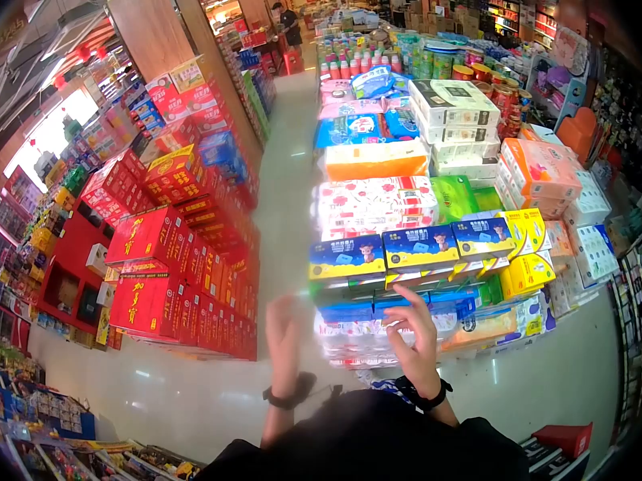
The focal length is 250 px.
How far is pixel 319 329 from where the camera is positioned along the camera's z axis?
677 mm

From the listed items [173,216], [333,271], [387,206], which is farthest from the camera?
[173,216]

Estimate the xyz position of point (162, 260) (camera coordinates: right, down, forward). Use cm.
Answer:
(-64.9, 8.5, 85.7)

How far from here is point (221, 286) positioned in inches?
51.00

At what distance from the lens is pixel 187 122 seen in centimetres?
159.4

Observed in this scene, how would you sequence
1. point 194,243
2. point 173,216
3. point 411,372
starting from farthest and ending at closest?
point 194,243 > point 173,216 > point 411,372

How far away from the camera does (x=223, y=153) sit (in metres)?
1.74

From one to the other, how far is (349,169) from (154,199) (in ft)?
3.74

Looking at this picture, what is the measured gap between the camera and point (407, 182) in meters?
0.90

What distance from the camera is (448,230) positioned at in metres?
0.41

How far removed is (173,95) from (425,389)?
217.7 cm

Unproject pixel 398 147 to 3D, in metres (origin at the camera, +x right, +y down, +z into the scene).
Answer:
(0.330, -0.388, 0.947)

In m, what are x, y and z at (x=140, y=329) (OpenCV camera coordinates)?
(-0.743, 0.378, 0.770)

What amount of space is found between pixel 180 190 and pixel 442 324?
1380 millimetres

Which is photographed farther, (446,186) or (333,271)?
(446,186)

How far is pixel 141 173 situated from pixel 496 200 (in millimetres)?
1989

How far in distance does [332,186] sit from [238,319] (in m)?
1.02

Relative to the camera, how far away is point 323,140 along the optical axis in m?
1.28

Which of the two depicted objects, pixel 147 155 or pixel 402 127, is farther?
pixel 147 155

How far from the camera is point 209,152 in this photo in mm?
1694

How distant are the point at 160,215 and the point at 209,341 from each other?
2.092ft

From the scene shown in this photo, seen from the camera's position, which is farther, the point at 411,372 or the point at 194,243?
the point at 194,243

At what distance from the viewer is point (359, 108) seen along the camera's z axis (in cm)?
134.8
